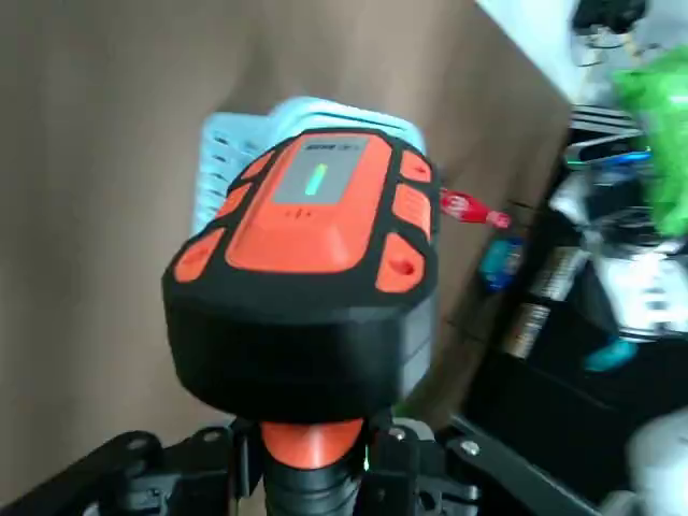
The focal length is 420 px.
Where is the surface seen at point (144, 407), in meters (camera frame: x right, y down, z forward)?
(-0.277, 0.198, 0.570)

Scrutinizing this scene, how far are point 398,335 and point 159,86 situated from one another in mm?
458

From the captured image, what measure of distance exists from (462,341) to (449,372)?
114 millimetres

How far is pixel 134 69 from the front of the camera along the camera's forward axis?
41.5 centimetres

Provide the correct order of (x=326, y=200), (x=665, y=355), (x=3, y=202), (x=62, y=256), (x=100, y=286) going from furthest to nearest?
(x=665, y=355) > (x=100, y=286) > (x=62, y=256) > (x=3, y=202) > (x=326, y=200)

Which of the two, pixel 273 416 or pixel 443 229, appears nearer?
pixel 273 416

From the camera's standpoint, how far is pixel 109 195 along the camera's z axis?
0.440 meters

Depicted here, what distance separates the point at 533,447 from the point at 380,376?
5.252 feet

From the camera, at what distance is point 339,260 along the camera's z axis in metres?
0.087

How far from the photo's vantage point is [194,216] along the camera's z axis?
51.9 centimetres

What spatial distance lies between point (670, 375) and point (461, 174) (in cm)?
82.3

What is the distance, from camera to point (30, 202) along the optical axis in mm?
394

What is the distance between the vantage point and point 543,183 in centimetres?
133.4

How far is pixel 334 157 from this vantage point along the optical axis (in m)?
0.124

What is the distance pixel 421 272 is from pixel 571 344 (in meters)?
1.425

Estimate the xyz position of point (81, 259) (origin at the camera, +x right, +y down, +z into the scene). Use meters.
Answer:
(-0.284, -0.005, 0.444)

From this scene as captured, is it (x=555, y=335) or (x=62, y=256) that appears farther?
(x=555, y=335)

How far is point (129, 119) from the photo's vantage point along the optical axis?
427 millimetres

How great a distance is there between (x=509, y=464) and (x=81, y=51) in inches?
18.32

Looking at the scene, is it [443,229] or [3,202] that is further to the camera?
[443,229]

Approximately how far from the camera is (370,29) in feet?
1.982

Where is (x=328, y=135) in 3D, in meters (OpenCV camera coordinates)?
(-0.006, -0.043, 0.139)

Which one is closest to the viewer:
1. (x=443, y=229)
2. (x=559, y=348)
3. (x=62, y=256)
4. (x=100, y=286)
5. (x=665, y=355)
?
(x=62, y=256)
